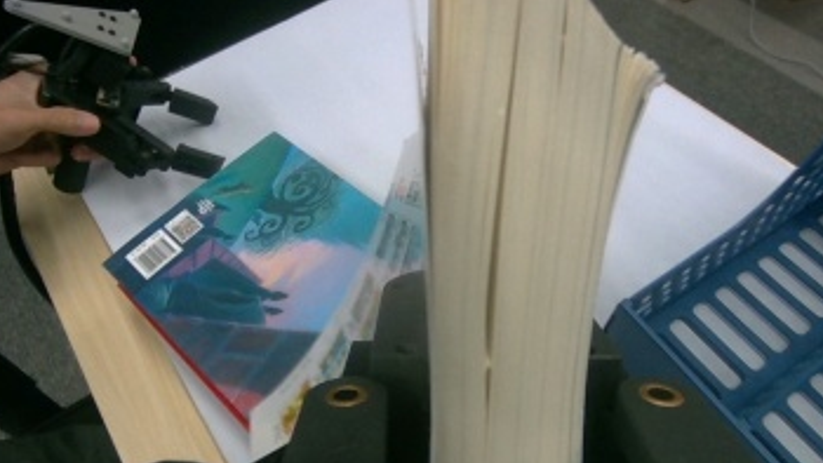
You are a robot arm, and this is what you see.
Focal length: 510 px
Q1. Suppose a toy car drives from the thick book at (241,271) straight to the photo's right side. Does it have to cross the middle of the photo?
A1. yes

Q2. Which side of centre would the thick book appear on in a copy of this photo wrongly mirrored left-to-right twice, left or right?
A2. left

